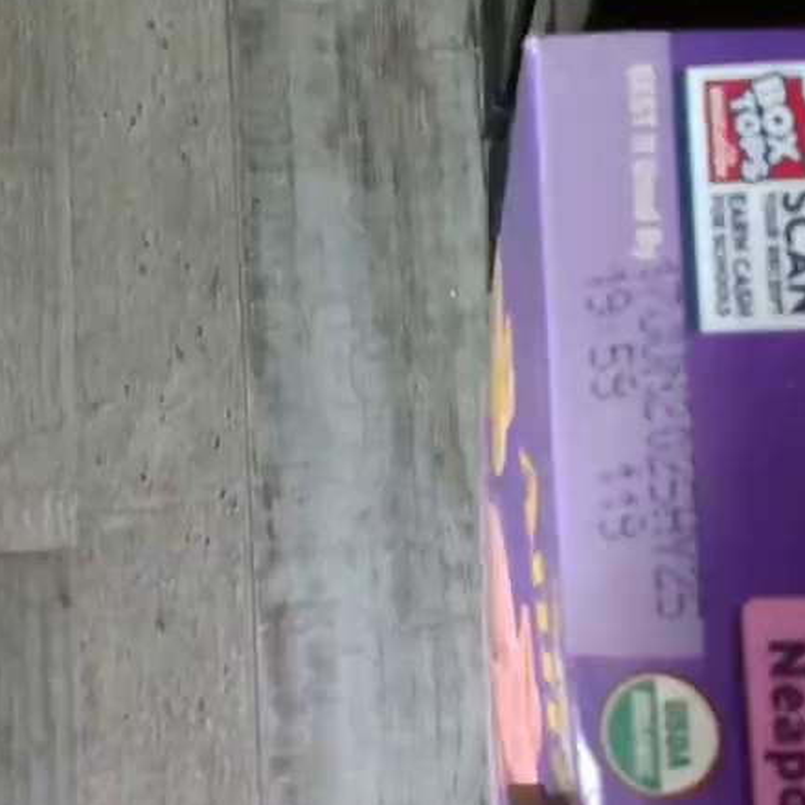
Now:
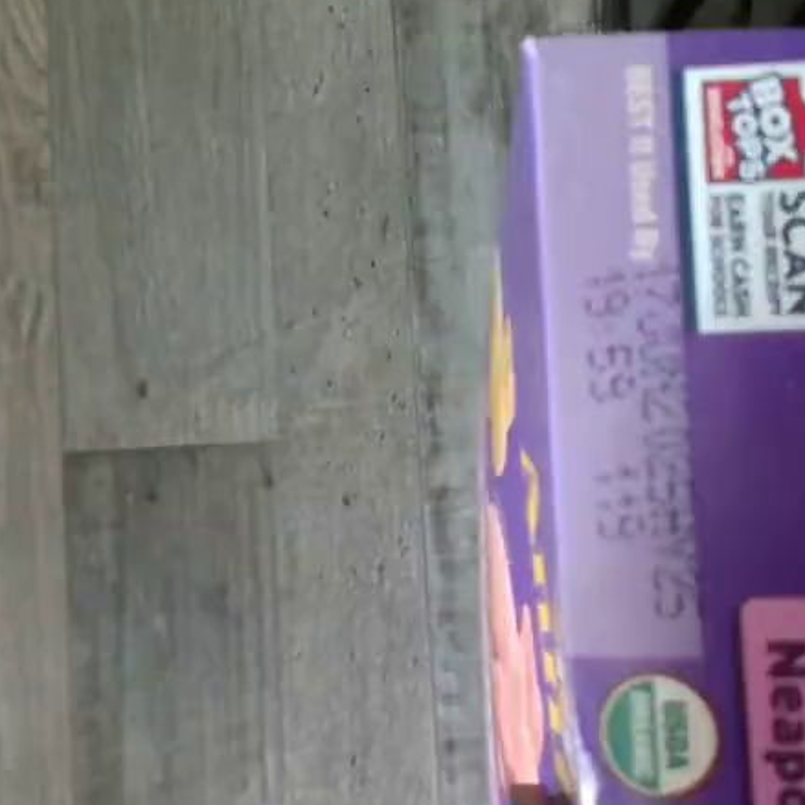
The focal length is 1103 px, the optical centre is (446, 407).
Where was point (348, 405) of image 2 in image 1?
[165, 503]
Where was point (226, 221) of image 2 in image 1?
[21, 279]
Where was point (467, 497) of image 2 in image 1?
[312, 610]
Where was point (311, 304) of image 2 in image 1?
[123, 379]
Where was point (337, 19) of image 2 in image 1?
[159, 36]
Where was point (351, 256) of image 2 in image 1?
[173, 321]
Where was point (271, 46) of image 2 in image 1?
[79, 68]
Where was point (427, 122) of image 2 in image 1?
[268, 159]
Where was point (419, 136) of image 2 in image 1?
[259, 177]
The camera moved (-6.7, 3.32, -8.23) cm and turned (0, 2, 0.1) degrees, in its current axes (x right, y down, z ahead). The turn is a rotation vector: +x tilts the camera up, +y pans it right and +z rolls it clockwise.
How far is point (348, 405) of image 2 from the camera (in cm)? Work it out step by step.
In image 1: (165, 503)
Lens distortion: small
Corrected for the turn = (165, 503) rotated by (0, -2, -0.1) degrees = (124, 504)
Shift in x = 124 - 348 = -224 px
Pixels from centre = 124 - 446 = -322 px
Depth = (focal length * move right - pixels from centre * move ahead) / shift = (1103 * (-6.7) - (-322) * (-8.23)) / (-224) = (-7390.1 - 2650.06) / (-224) = -10040.16 / (-224) = 44.8 cm
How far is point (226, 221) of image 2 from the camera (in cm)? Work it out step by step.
In image 1: (21, 279)
Lens distortion: small
Corrected for the turn = (21, 279) rotated by (0, -2, -0.1) degrees = (-24, 278)
Shift in x = -24 - 226 = -250 px
Pixels from centre = -24 - 446 = -470 px
Depth = (focal length * move right - pixels from centre * move ahead) / shift = (1103 * (-6.7) - (-470) * (-8.23)) / (-250) = (-7390.1 - 3868.1) / (-250) = -11258.2 / (-250) = 45.0 cm
